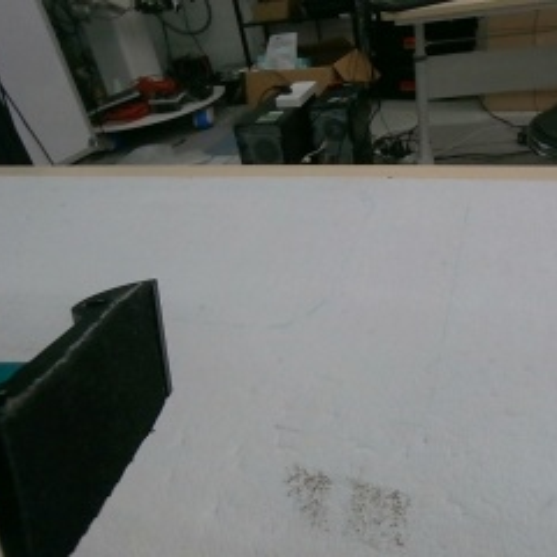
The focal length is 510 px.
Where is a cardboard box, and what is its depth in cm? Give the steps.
Pixel: (342, 63)
Opposite edges: (248, 84), (365, 57)
Size in the image = sqrt((365 - 248)**2 + (84 - 57)**2) = 120 px
Physical size ~ 65.6 cm
Distance from the camera = focal length * physical size / size in the image = 510 * 65.6 / 120 = 278.8 cm
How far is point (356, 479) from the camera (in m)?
0.202
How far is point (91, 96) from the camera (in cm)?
280.3
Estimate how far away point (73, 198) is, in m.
0.488
